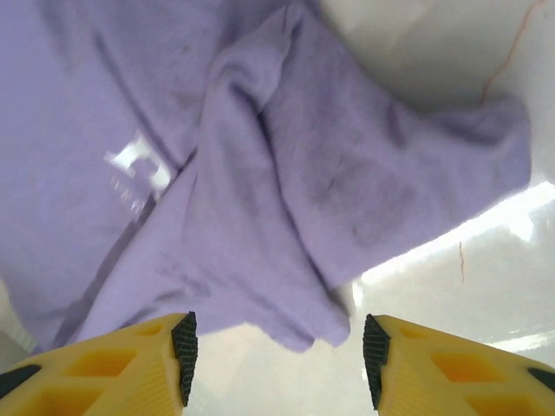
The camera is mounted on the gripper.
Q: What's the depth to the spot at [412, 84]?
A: about 14.3 centimetres
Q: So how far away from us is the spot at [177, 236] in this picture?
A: about 24.7 centimetres
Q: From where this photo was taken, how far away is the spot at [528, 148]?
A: about 13.7 centimetres
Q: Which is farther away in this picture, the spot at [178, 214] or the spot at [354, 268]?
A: the spot at [178, 214]
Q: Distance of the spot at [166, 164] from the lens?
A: about 22.7 centimetres
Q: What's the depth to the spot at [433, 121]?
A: about 14.6 centimetres
